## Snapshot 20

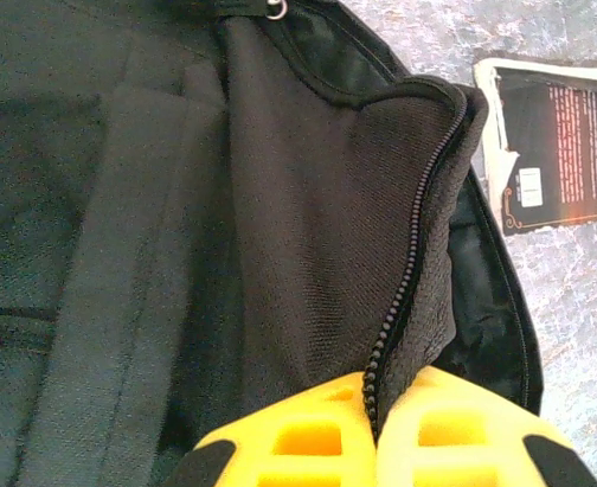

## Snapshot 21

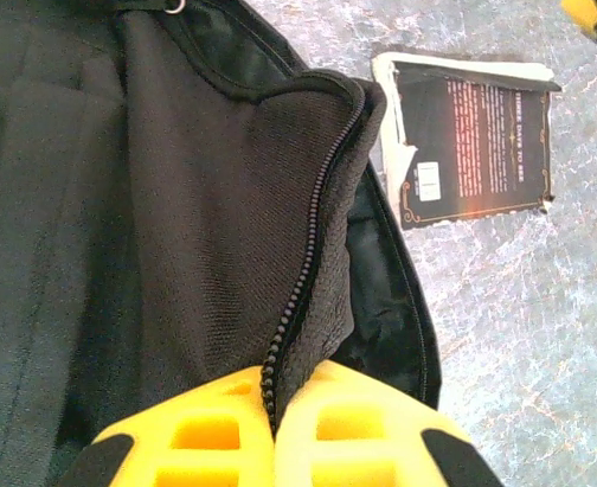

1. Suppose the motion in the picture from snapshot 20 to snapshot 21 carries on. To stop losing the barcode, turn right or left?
Left
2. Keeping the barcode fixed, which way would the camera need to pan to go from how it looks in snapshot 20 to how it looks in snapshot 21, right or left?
Right
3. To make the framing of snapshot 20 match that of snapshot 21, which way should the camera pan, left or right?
Right
